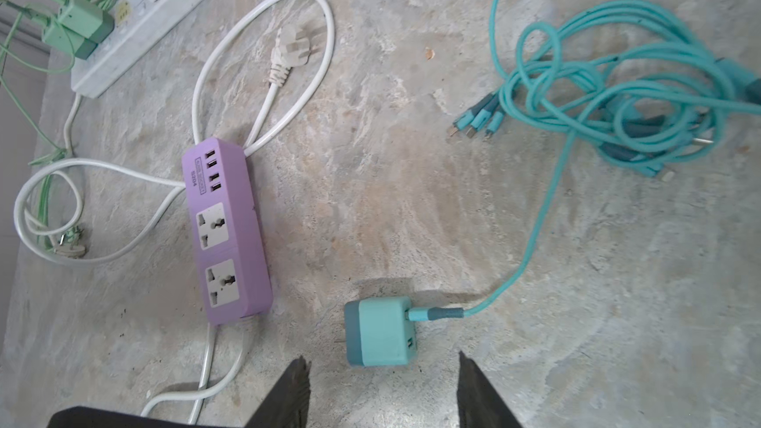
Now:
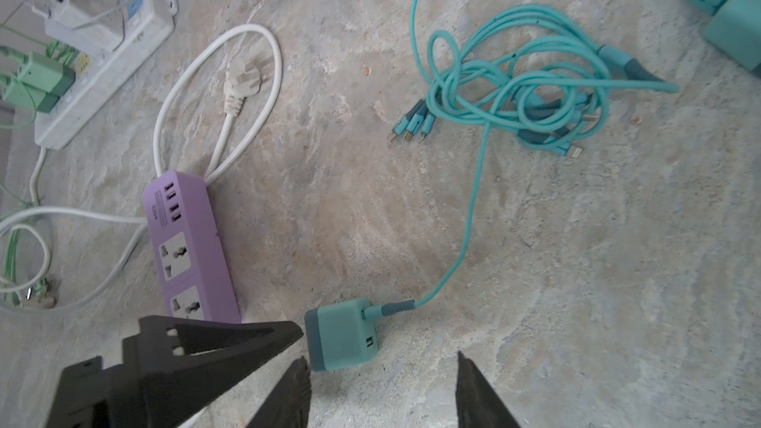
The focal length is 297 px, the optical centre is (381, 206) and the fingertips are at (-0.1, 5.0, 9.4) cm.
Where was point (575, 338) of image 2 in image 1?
[638, 374]
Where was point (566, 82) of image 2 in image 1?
[680, 98]
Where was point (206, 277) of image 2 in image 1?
[242, 251]
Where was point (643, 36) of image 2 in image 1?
out of view
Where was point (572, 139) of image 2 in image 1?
[667, 161]
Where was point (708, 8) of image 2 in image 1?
out of view
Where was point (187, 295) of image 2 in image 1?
[223, 267]
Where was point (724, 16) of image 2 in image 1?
out of view
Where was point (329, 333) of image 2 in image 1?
[370, 328]
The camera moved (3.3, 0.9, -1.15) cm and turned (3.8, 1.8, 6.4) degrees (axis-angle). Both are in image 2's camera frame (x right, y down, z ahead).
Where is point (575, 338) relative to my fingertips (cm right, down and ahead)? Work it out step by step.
Same point in image 1: (638, 374)
Lens distortion: small
With the camera's turn undone = (638, 374) rotated by (-3.8, -1.8, -6.4) degrees = (649, 366)
Parallax in x = 649 - 575 = 74 px
Pixels from centre = 649 - 381 = 268 px
Depth = (focal length * move right - pixels from centre * move ahead) / parallax = (297 * 3.3 - 268 * (-1.15)) / 74 = (980.1 - (-308.2)) / 74 = 1288.3 / 74 = 17.4 cm
Right of the camera ~ 11.4 cm
Down from the camera ~ 7.2 cm
From the fingertips = (right, down, depth) - fingertips = (11.4, 7.2, 17.4) - (-0.1, 5.0, 9.4) = (11.5, 2.2, 8.0) cm
Would closing now pinch that exact spot? no
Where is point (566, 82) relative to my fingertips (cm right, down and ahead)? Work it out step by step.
Same point in image 1: (680, 98)
Lens distortion: small
With the camera's turn undone = (680, 98) rotated by (-3.8, -1.8, -6.4) degrees = (643, 92)
Parallax in x = 643 - 566 = 77 px
Pixels from centre = 643 - 381 = 262 px
Depth = (focal length * move right - pixels from centre * move ahead) / parallax = (297 * 3.3 - 262 * (-1.15)) / 77 = (980.1 - (-301.3)) / 77 = 1281.4 / 77 = 16.6 cm
Right of the camera ~ 10.4 cm
Down from the camera ~ -6.6 cm
From the fingertips = (right, down, depth) - fingertips = (10.4, -6.6, 16.6) - (-0.1, 5.0, 9.4) = (10.5, -11.6, 7.2) cm
Would closing now pinch that exact spot? no
